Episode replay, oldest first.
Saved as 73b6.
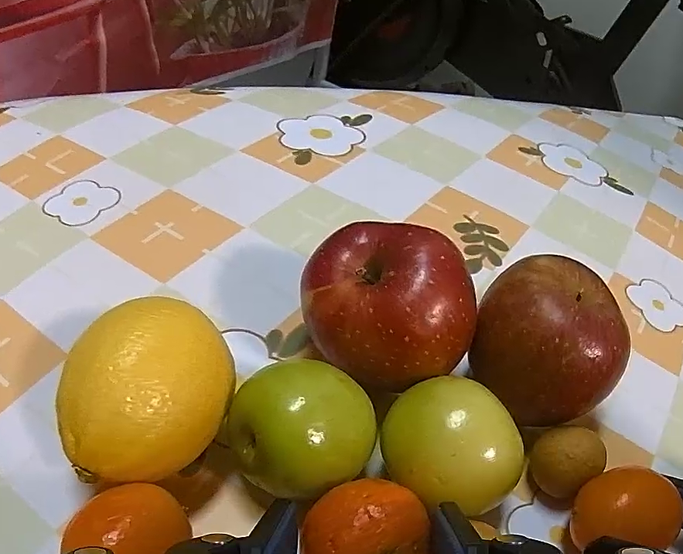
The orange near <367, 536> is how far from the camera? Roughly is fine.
approx. 146 mm
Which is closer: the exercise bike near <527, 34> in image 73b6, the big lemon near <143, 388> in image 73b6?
the big lemon
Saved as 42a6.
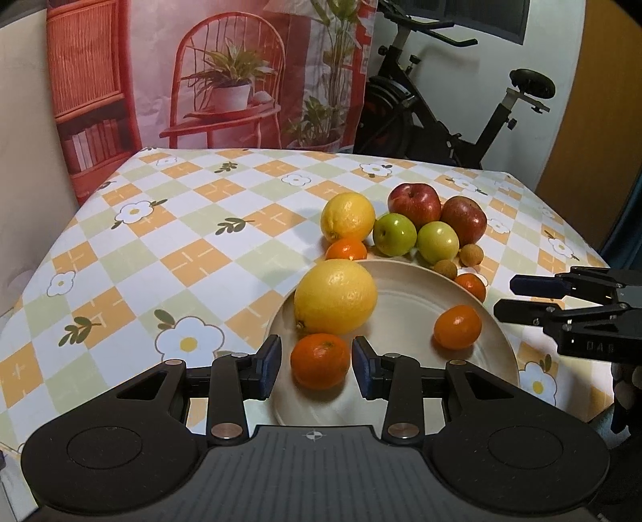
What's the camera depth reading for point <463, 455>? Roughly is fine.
approx. 48 mm
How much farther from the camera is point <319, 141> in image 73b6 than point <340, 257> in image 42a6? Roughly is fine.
93 mm
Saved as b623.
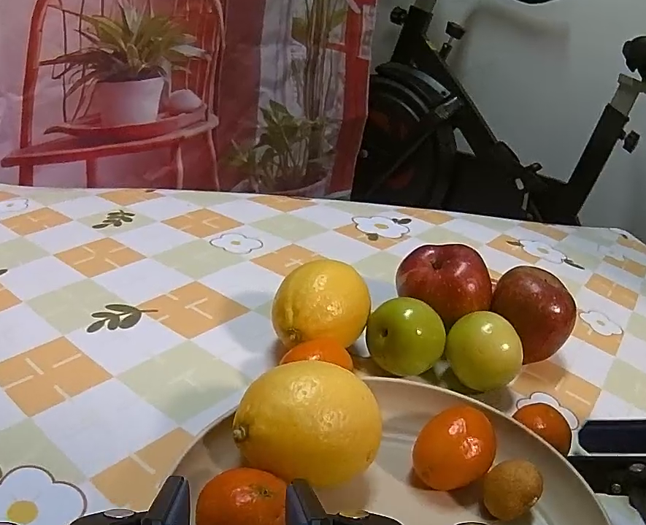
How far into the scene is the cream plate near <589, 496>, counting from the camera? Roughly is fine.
approx. 213 mm
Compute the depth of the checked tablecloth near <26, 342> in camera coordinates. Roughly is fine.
approx. 296 mm
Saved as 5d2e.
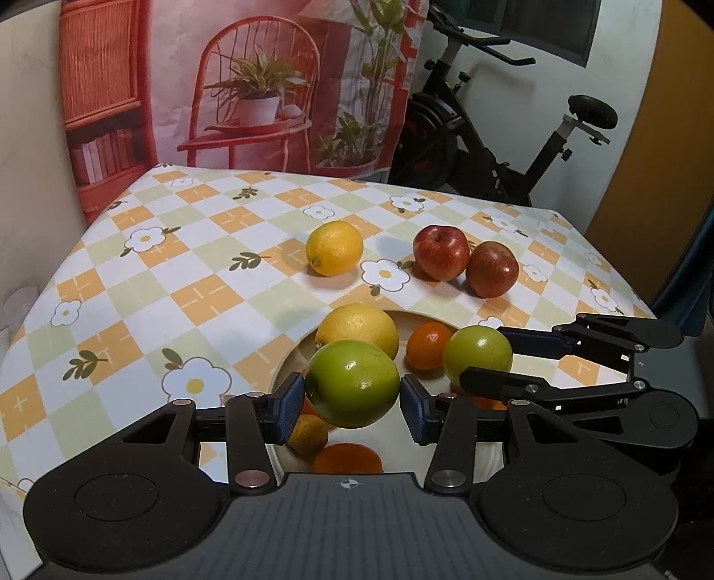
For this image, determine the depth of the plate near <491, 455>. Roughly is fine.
approx. 211 mm
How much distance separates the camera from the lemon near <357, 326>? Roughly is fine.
approx. 229 mm
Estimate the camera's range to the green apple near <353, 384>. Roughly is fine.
approx. 138 mm
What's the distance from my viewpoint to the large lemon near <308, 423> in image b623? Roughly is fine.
approx. 199 mm
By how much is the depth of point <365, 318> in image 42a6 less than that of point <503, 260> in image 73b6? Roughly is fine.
82 mm
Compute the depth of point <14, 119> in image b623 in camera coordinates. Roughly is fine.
approx. 741 mm
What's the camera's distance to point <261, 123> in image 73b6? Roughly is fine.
approx. 373 mm
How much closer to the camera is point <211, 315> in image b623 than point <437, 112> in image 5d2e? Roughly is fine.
872 mm
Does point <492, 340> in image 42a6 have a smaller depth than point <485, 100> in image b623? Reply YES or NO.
YES
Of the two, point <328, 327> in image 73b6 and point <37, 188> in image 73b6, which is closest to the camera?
point <328, 327> in image 73b6
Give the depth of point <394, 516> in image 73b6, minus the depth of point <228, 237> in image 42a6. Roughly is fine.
-169 mm
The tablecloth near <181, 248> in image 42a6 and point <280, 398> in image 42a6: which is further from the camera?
the tablecloth near <181, 248> in image 42a6
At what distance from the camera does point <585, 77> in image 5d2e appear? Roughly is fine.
approx. 910 mm
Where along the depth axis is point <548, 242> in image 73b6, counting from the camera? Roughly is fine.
approx. 314 mm
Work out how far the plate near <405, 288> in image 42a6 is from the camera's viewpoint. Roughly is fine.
approx. 270 mm
